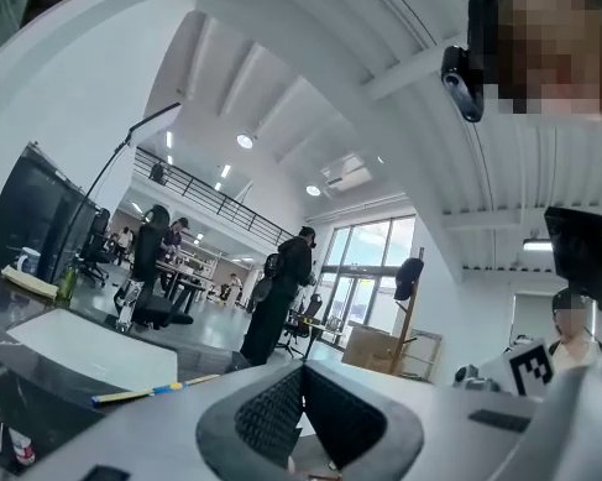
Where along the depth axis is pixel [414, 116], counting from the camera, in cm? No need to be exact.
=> 136cm
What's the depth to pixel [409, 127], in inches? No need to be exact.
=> 58in
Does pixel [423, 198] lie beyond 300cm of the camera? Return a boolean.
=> false
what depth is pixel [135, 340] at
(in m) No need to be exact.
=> 0.43m
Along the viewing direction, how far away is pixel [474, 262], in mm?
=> 2776mm
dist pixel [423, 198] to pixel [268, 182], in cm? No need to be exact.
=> 599cm
